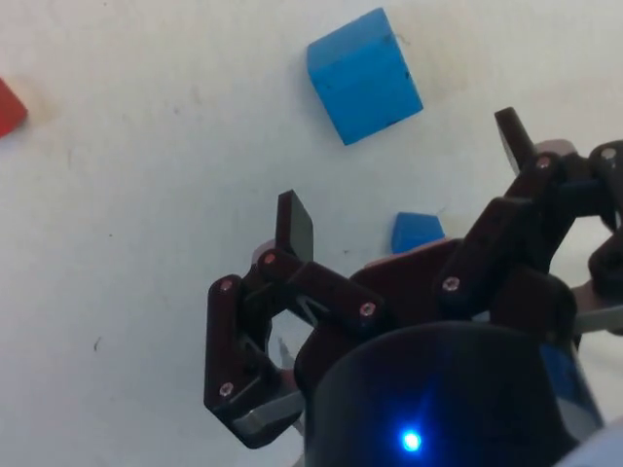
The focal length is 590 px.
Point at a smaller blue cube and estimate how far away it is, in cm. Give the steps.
Pixel: (418, 233)
Edge pixels: (391, 233), (443, 233)
Apparent size = 443 - 391 = 52 px
True size: about 3.7 cm
Distance from the camera = focal length * true size / apparent size = 590 * 3.7 / 52 = 42.0 cm
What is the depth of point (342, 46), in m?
0.330
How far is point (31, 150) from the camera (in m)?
0.396
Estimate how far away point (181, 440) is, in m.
0.576
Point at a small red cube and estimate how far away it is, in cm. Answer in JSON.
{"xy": [8, 106], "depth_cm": 36.1}
